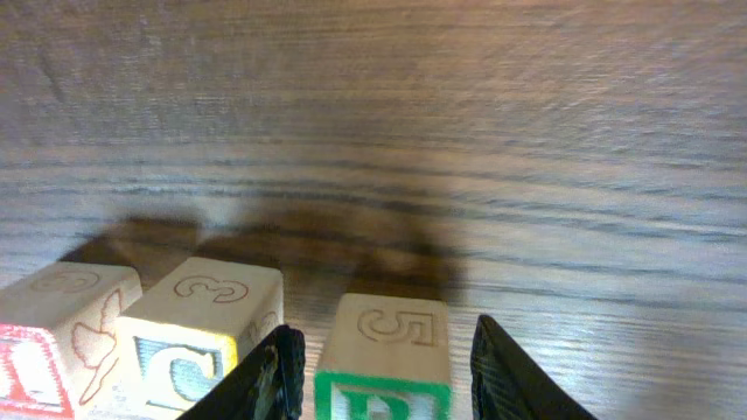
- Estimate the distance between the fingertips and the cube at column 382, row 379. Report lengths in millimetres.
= 16
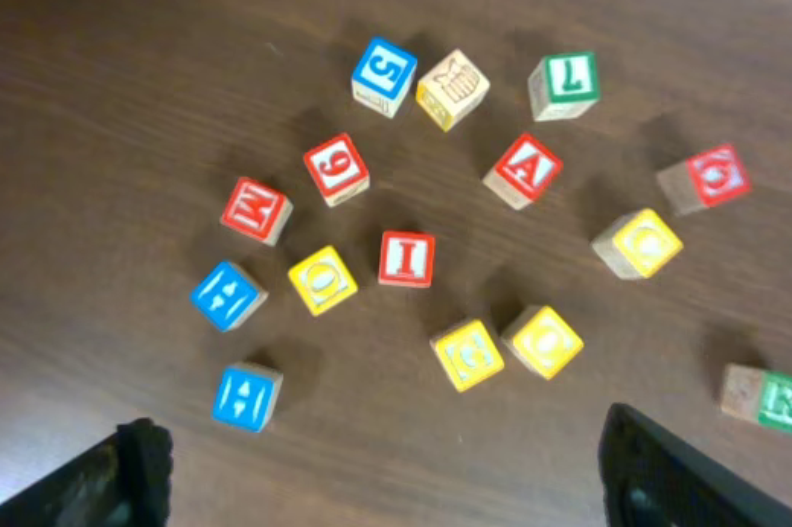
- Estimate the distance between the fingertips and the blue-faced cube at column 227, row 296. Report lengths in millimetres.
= 209
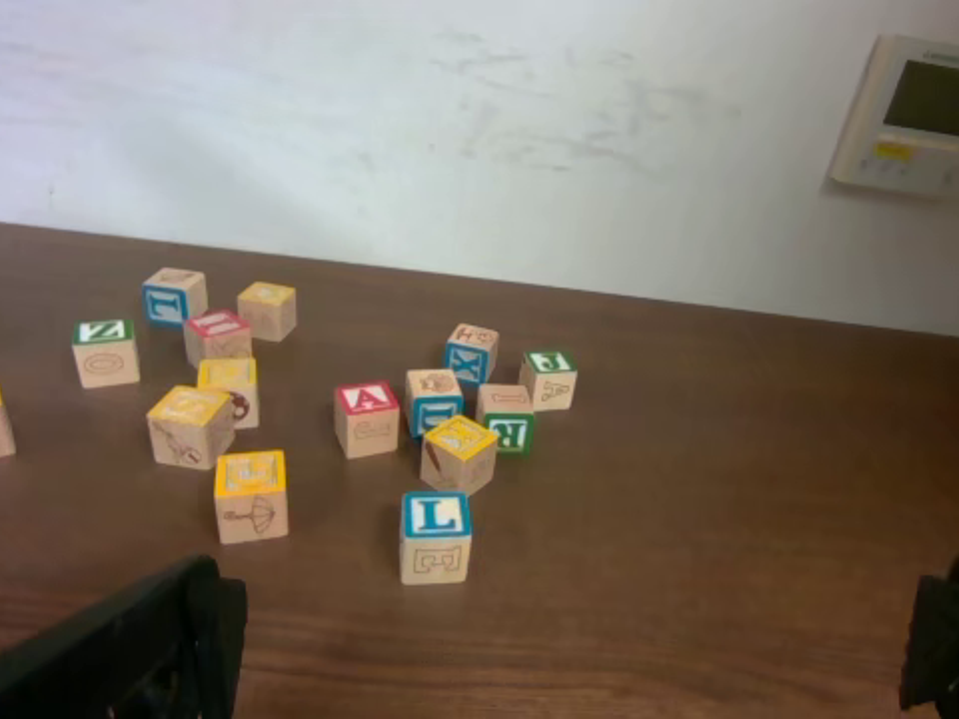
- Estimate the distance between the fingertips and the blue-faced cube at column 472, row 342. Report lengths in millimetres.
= 362
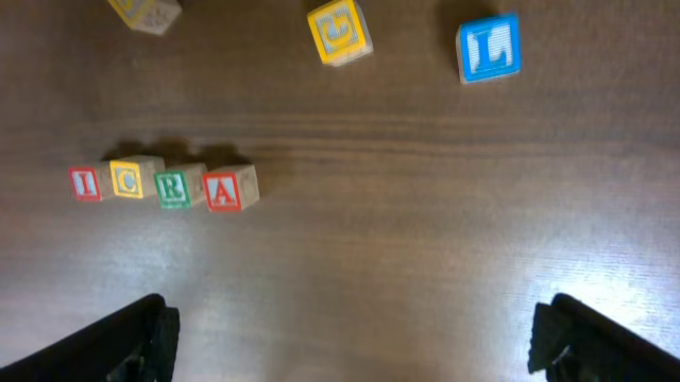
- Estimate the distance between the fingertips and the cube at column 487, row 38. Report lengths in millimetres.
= 179
